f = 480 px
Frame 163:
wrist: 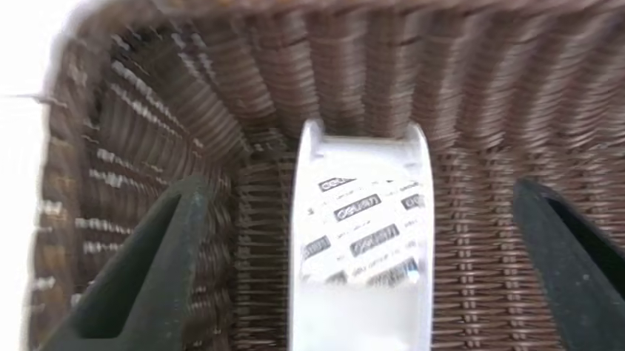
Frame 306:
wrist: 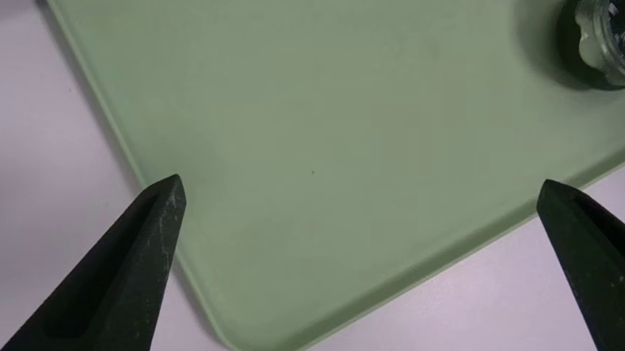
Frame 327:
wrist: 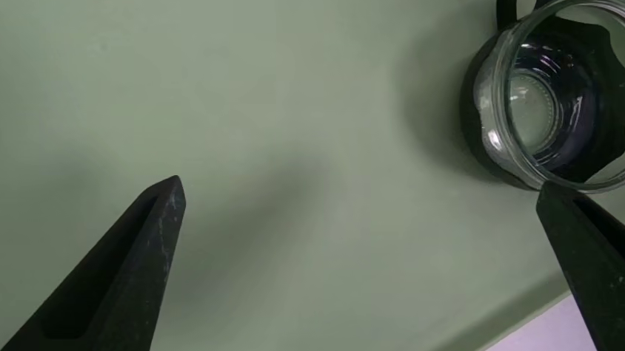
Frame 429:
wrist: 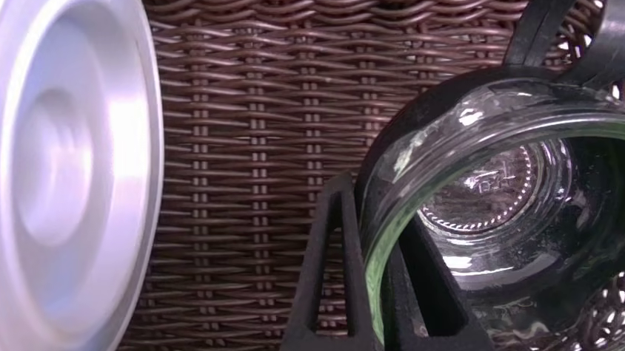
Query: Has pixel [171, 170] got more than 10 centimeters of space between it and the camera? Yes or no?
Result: yes
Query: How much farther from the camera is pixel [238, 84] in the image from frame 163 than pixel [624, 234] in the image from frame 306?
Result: 10.1 centimeters
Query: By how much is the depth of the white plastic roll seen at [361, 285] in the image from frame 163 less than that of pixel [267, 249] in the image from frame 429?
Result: 4.9 centimeters
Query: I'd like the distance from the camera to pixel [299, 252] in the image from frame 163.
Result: 12.8 centimeters
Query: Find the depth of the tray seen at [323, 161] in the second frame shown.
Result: 28.4 centimeters
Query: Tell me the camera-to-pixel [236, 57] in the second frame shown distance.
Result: 27.6 centimeters
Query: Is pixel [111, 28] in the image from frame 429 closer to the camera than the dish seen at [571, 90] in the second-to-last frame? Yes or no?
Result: yes
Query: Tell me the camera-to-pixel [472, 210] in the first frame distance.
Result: 22.8 centimeters
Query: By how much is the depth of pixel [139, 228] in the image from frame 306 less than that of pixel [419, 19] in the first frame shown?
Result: 5.7 centimeters
